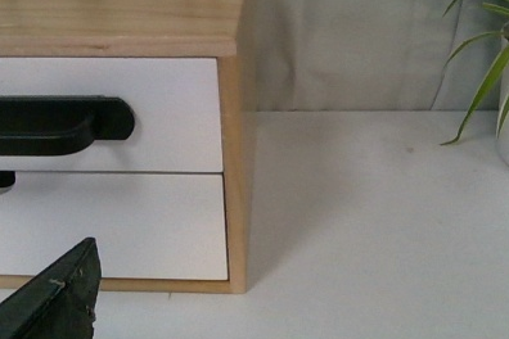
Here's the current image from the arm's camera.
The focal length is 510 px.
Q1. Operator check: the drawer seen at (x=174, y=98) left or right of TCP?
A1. left

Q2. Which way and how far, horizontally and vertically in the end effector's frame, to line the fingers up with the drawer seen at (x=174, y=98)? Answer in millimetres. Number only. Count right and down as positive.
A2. [-57, 60]

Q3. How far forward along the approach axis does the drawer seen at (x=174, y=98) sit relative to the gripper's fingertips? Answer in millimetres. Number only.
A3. 193

